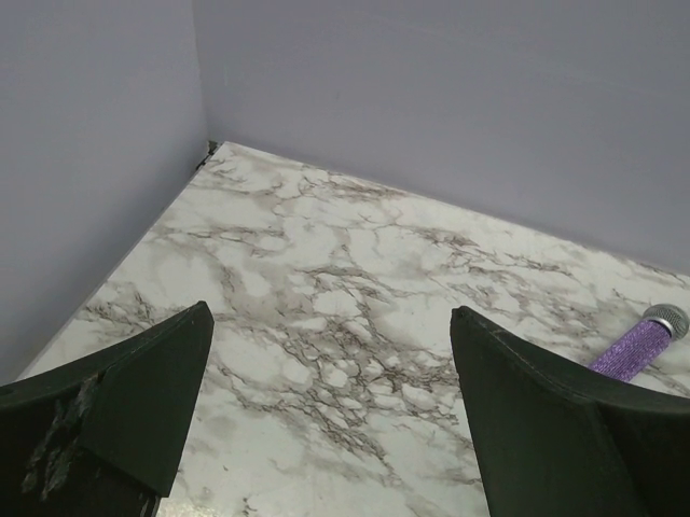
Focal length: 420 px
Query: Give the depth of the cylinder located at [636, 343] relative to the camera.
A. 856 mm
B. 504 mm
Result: B
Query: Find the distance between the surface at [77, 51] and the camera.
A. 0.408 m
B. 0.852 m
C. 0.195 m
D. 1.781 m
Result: A
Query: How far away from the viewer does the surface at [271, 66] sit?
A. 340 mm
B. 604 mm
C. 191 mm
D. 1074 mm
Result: B
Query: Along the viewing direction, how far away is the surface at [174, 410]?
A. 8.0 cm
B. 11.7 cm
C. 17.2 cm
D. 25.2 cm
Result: B
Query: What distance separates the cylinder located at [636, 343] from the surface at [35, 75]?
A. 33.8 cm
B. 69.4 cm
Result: B
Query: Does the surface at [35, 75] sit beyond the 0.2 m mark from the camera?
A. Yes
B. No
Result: A
